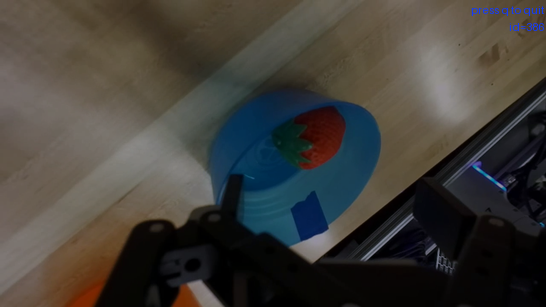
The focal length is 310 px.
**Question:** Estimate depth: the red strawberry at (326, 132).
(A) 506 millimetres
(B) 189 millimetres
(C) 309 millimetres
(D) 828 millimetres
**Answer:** B

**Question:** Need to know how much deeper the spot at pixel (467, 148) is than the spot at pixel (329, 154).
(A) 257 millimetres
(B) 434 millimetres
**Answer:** B

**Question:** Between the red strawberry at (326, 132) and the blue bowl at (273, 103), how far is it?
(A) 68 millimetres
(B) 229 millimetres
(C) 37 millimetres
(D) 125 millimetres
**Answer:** C

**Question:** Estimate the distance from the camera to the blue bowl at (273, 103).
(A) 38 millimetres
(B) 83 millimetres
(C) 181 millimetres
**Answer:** C

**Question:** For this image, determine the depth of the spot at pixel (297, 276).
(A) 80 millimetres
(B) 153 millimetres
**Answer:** A

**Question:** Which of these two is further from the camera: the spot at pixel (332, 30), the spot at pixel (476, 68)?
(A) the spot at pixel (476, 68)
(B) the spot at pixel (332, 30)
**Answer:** A

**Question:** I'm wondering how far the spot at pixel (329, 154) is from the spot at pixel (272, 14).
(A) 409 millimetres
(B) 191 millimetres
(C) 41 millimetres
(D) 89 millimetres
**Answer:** D

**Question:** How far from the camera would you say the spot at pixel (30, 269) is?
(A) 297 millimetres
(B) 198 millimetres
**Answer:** B

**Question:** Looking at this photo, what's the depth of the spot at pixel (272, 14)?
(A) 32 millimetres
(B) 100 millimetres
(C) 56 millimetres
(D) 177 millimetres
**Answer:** D

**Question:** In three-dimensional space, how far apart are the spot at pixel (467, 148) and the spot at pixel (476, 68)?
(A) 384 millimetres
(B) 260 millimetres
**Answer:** A

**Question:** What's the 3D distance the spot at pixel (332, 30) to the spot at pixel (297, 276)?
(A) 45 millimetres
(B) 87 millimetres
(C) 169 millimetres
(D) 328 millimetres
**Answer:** C

